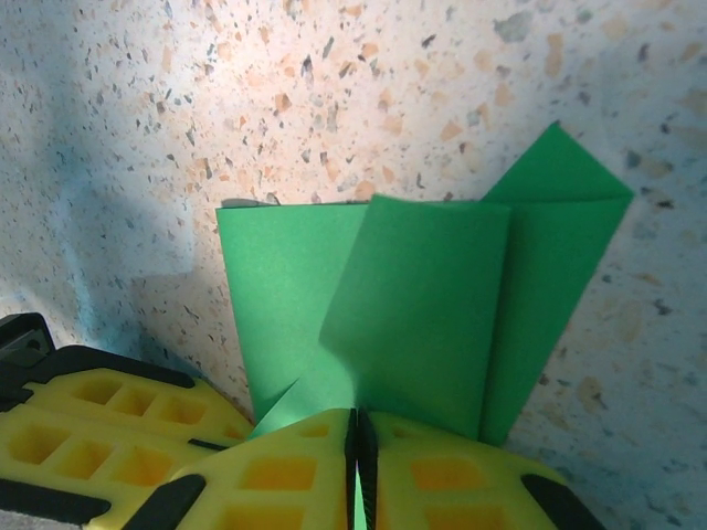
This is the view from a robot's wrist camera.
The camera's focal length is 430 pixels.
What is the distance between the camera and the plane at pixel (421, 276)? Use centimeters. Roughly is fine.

The plane at pixel (421, 276) sits about 7 centimeters away.

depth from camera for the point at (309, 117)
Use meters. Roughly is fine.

It's roughly 0.08 meters from the lens.

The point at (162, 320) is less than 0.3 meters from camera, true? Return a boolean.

True

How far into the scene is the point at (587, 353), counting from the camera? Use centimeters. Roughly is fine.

Close to 6 centimeters.

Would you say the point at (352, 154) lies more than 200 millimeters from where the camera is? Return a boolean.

False

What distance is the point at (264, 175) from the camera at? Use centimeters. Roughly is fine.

About 9 centimeters.

